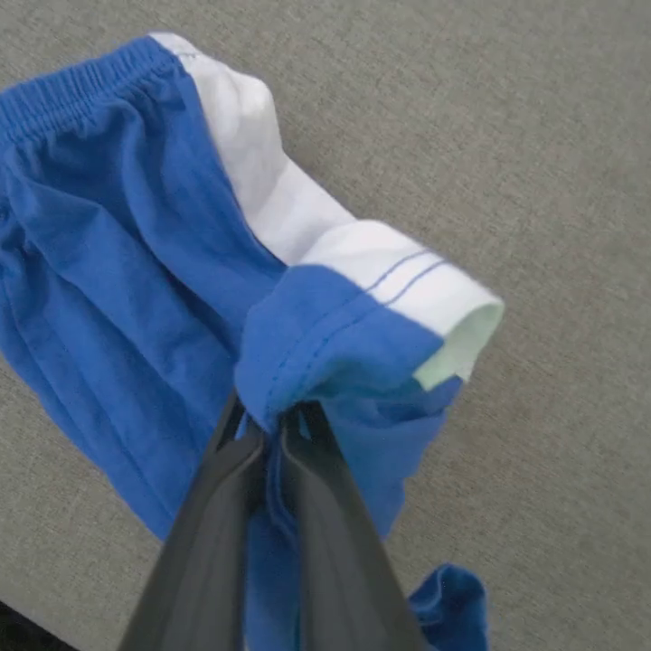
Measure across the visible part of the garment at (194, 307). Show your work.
True size: about 13.7 cm
Opposite edges: (73, 440), (312, 181)
Size in the image = sqrt((312 - 73)^2 + (440 - 181)^2) = 352 px
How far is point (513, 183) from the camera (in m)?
0.199
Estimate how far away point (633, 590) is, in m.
0.193
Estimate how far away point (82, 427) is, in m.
0.169
